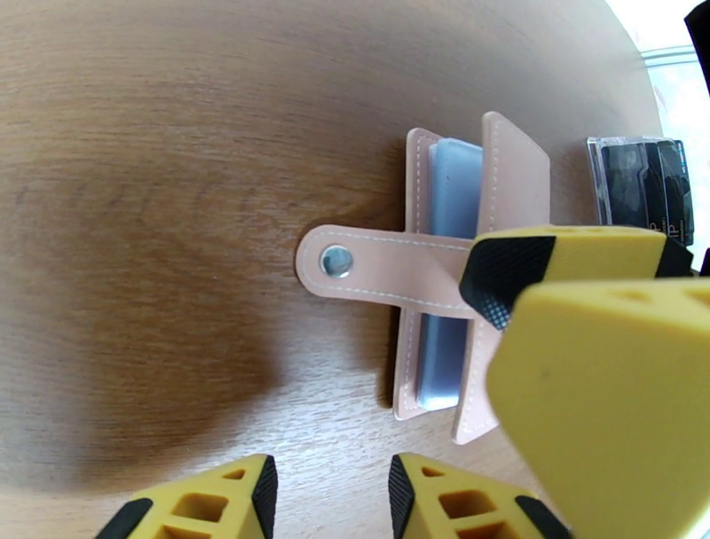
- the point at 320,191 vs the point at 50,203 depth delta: 37 mm
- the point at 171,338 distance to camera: 93 mm
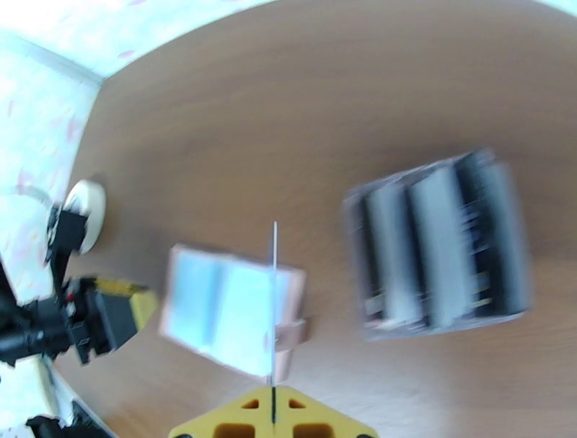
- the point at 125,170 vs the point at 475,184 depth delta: 261 mm
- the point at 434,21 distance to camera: 231 mm
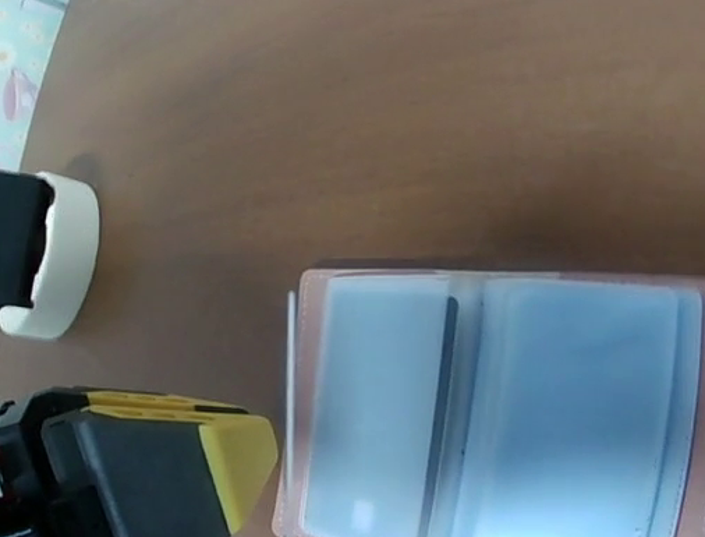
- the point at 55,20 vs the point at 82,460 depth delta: 436 mm
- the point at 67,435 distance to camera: 159 mm
